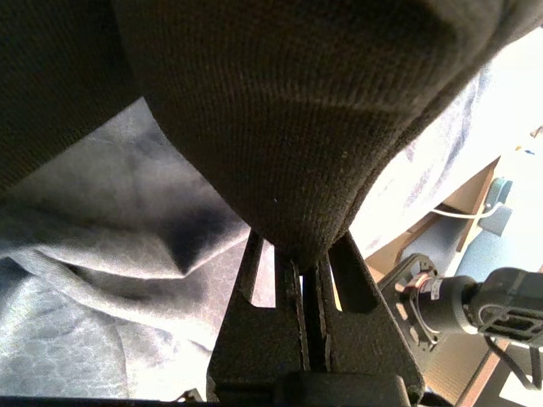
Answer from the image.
Identify the one closer to the camera: point (401, 304) or point (109, 237).
Answer:
Point (109, 237).
whether point (72, 200) is farther from the viewer than point (150, 299)
Answer:
Nope.
What depth would a depth sensor at the camera report for point (144, 384)? Use centimetres.
Answer:
About 18.1 centimeters.
